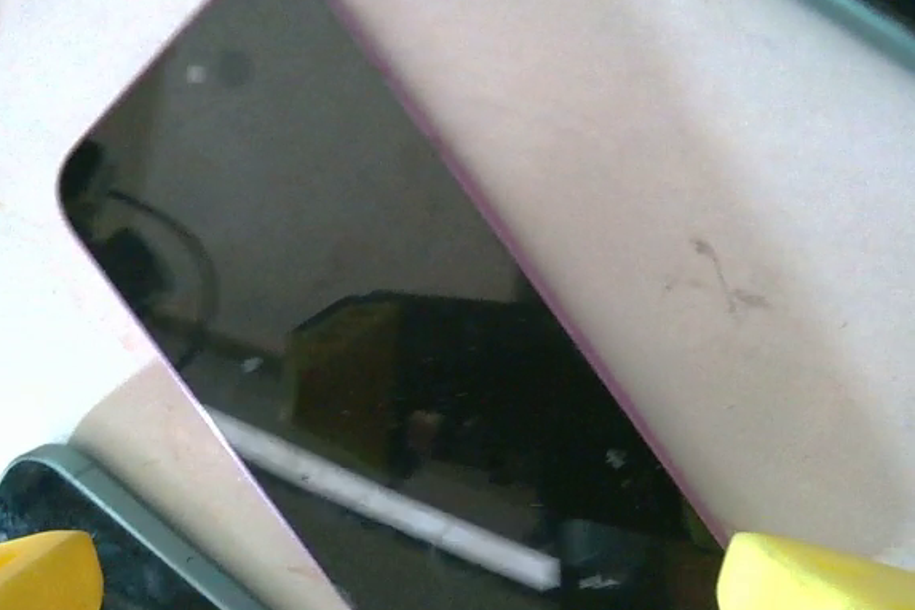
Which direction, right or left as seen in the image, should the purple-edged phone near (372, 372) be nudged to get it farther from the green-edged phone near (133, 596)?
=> right
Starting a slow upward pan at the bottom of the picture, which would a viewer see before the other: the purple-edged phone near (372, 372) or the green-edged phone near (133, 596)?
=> the green-edged phone
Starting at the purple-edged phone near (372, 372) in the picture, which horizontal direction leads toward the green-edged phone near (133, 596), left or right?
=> left
